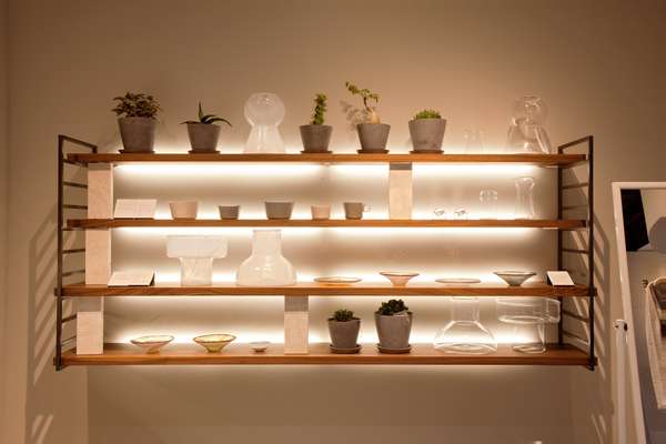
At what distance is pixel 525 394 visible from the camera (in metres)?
3.01

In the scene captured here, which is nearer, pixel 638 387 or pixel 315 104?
pixel 638 387

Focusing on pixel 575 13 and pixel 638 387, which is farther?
pixel 575 13

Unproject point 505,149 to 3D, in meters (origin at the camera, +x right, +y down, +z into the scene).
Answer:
(0.86, -0.36, 2.96)

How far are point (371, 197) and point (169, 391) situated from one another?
1.41 meters

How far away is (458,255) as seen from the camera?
3029 mm

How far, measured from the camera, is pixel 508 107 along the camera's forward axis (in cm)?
304

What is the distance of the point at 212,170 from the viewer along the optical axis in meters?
3.02

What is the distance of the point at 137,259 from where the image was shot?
9.87ft

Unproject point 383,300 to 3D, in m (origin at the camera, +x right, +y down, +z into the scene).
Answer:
(0.26, 0.40, 3.03)

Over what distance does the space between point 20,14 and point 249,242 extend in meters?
1.64

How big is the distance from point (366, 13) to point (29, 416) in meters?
2.66

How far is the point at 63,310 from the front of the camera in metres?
2.99

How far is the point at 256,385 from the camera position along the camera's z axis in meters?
3.00

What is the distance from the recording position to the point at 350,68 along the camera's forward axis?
3.03m

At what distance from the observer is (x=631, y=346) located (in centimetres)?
241

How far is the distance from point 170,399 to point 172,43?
5.89 feet

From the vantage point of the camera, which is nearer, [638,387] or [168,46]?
[638,387]

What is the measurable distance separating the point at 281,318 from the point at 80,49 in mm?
1706

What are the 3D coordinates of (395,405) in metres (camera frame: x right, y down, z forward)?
(0.32, 0.92, 3.00)

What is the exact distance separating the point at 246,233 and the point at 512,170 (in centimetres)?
138
